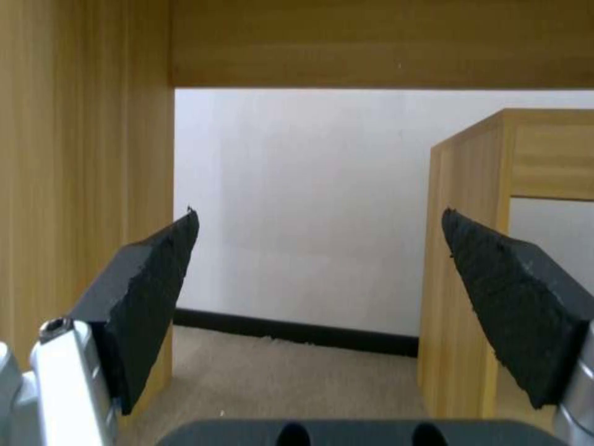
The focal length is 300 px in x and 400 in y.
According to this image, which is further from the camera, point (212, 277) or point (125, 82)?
point (212, 277)

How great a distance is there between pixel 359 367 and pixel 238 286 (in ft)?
1.468

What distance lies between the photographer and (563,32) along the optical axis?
0.583m

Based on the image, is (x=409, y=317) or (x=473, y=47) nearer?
(x=473, y=47)

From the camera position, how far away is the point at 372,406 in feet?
2.602

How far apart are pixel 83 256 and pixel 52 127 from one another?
0.589 feet

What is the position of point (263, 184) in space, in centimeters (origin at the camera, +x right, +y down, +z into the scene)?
(-11.6, -9.6, 100.5)

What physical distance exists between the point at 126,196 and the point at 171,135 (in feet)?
0.634

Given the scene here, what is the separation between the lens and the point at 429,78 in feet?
2.081

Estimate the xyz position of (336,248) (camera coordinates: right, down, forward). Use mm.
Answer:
(125, 61, 968)

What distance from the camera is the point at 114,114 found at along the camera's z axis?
58.8 centimetres

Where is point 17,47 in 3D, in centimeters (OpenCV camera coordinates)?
(-38.5, -18.1, 40.9)

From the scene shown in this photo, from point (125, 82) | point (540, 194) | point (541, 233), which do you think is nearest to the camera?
point (540, 194)

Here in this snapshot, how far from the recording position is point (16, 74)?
412 mm

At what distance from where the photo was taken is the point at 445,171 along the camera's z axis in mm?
691

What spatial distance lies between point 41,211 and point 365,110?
0.802m

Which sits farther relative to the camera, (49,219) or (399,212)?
(399,212)

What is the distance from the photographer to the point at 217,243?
105.4cm

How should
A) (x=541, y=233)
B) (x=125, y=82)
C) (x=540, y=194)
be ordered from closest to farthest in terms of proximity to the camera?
(x=540, y=194), (x=125, y=82), (x=541, y=233)

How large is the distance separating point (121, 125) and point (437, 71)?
66.3 cm

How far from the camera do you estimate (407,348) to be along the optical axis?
95.1cm

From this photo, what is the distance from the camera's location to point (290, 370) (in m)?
0.909

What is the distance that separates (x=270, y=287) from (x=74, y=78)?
2.250 feet
